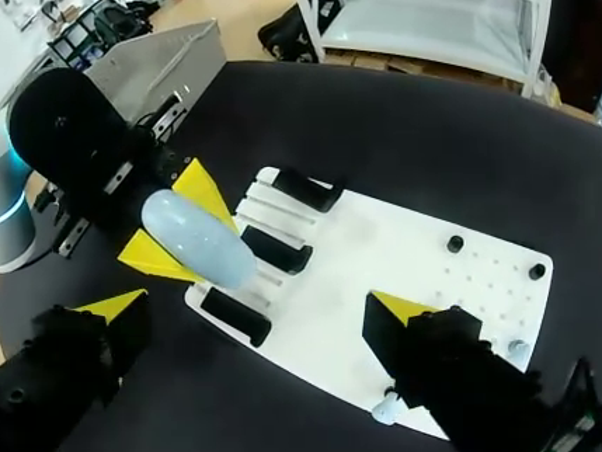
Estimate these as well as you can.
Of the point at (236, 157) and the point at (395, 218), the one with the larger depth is the point at (236, 157).
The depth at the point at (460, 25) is 44.3 in.
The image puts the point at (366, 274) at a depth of 9.0 in.
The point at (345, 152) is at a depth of 11.3 in.
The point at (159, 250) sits 5.1 in from the camera.
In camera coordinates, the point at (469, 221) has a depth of 8.9 in.
